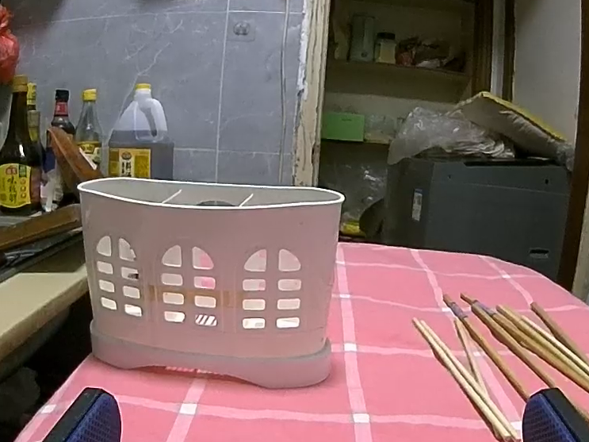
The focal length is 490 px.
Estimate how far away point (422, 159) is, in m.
1.446
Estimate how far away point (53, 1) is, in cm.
88.5
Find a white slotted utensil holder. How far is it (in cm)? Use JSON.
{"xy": [212, 276], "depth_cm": 30.4}
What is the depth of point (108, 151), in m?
0.968
